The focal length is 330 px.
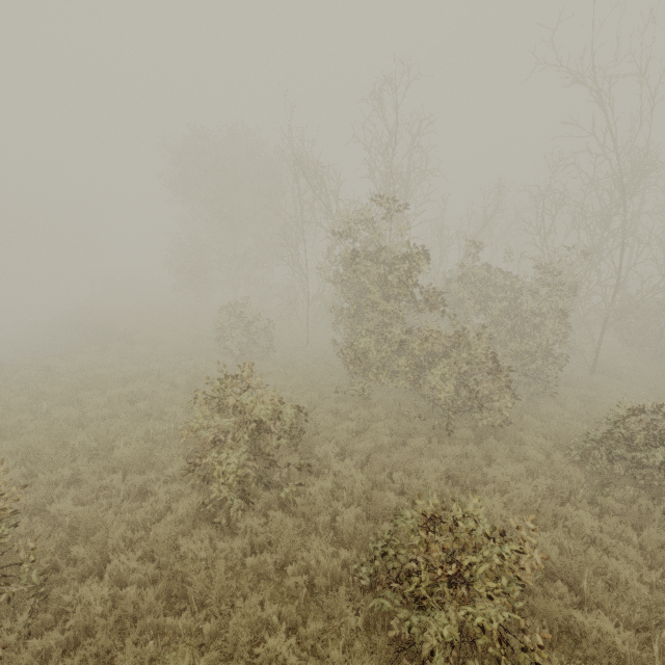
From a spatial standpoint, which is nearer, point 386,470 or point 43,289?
point 386,470

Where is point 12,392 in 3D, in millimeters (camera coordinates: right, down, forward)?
(-10675, 1996, 11109)

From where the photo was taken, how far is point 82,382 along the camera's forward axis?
11320 mm

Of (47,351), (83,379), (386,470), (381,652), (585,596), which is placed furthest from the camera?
(47,351)

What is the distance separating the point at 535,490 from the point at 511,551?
3.99 meters

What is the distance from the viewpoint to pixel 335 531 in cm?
614

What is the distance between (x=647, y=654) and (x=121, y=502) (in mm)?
8349

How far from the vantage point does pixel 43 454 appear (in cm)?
765

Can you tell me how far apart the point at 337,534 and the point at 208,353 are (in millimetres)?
12105

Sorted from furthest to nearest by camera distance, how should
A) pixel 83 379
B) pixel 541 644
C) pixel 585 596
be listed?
pixel 83 379
pixel 585 596
pixel 541 644

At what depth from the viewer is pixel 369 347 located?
9523 mm

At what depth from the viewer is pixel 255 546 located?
556 cm

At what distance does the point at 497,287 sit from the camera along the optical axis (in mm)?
12484

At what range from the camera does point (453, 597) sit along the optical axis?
3.56m

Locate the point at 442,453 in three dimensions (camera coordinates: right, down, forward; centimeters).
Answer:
(270, 298, 820)

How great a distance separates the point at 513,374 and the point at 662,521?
18.4 ft

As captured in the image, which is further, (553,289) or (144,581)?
(553,289)

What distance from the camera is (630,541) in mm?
5945

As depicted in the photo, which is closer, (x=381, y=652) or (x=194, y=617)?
(x=381, y=652)

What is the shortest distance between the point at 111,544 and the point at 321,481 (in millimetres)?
3490

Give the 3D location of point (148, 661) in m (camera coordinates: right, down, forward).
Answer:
(-2.24, 3.99, 4.04)

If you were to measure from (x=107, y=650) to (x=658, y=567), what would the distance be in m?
8.14
